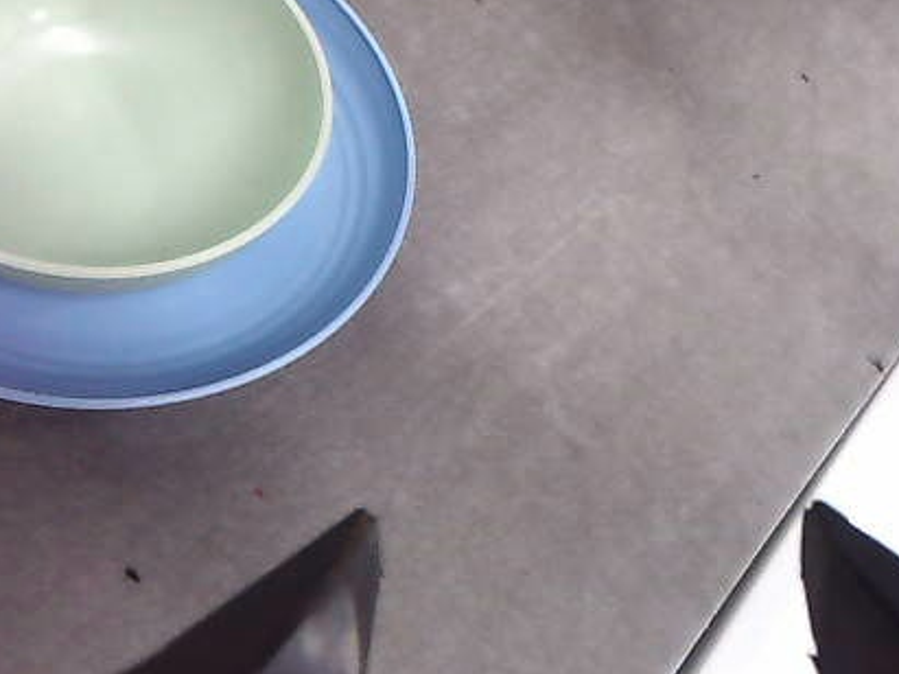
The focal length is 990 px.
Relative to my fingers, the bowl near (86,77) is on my left.
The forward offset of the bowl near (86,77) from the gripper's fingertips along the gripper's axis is 22 cm.
